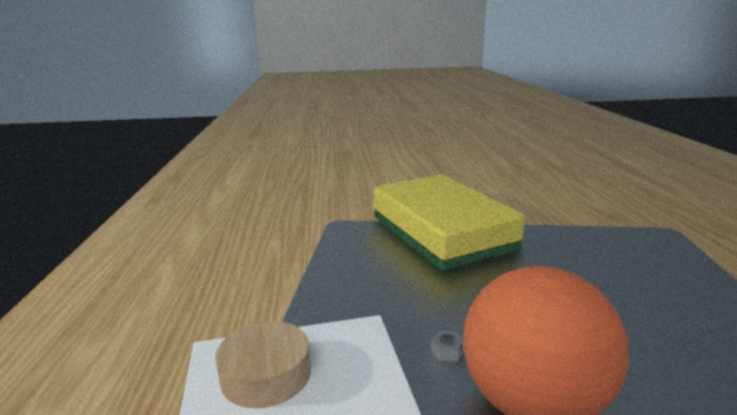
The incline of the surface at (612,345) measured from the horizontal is 62 degrees.
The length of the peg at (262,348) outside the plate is 0.5 inches.
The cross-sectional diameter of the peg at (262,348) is 1.4 inches.
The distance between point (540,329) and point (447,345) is 2.9 inches.
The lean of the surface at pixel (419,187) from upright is 90 degrees.
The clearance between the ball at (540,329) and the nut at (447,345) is 0.5 inches.
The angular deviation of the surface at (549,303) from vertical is 65 degrees.
